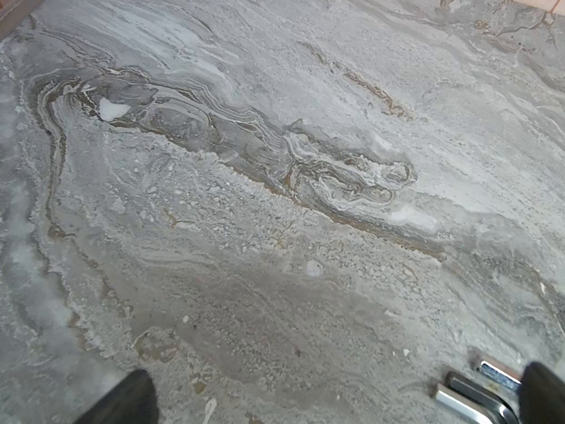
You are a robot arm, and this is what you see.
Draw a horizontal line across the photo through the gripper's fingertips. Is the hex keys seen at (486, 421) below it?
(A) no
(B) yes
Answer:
B
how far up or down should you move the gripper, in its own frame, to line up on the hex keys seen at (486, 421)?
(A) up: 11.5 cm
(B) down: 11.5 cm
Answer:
B
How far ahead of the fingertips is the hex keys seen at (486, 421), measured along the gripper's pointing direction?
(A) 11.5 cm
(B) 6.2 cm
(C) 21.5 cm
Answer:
B
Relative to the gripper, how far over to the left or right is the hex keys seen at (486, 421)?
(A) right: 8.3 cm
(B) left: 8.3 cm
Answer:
A
